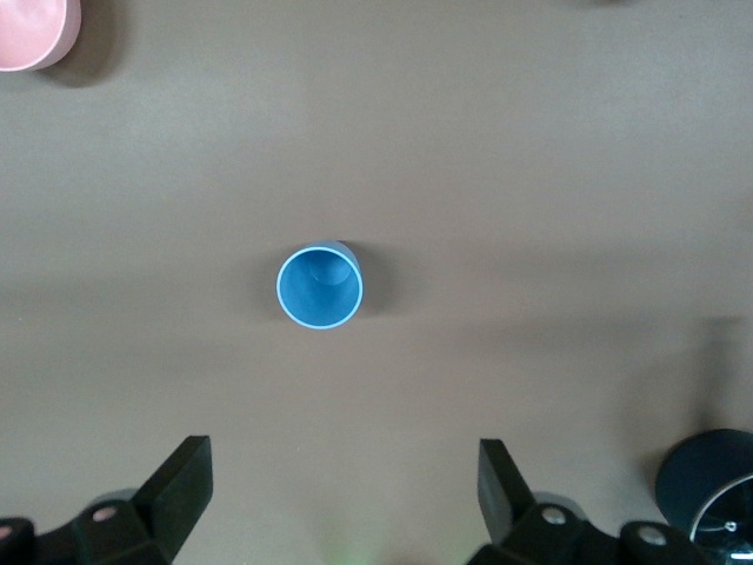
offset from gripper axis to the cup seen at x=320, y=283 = Left: 52 mm, then up: 20 mm.
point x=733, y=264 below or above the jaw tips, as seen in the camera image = Above.
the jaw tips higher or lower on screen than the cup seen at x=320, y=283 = Lower.
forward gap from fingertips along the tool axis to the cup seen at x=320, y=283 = 357 mm.
